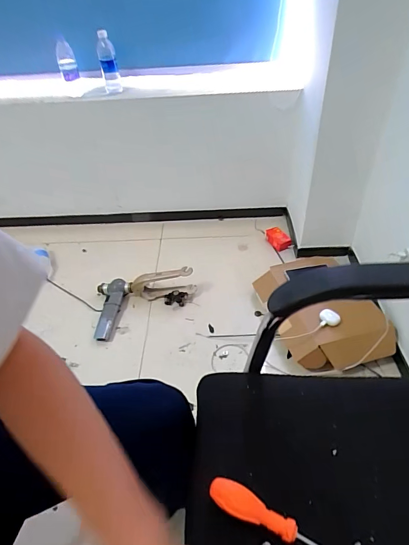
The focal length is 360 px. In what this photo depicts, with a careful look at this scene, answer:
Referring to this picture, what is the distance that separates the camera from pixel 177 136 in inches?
61.29

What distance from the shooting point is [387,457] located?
475 millimetres

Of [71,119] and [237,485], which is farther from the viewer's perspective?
[71,119]

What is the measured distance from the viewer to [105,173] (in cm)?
177.7

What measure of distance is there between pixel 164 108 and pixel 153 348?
90.8cm

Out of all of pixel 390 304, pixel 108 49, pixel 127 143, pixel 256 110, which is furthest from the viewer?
pixel 127 143

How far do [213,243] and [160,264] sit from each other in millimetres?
251

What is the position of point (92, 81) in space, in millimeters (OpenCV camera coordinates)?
(-419, -713, 1336)

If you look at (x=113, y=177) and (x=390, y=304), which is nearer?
(x=390, y=304)

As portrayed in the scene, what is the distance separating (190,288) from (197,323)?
0.15 m

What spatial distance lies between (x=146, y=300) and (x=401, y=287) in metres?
1.01

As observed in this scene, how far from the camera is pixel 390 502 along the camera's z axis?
438 mm

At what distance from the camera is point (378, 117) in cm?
125.1

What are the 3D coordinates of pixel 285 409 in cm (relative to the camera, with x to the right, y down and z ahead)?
(12.1, 20.5, 53.4)

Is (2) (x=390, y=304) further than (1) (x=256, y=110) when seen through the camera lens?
No

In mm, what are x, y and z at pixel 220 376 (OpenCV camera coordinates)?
(27, 171, 585)

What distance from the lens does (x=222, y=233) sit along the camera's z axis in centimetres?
161.8

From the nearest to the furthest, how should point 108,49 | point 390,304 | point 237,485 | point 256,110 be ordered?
point 237,485 < point 390,304 < point 108,49 < point 256,110

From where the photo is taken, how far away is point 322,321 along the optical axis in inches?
43.19

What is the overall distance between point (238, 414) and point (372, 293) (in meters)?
0.26

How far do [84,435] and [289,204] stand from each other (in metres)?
1.49

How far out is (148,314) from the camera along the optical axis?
1.29 meters

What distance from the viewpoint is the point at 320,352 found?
41.39 inches
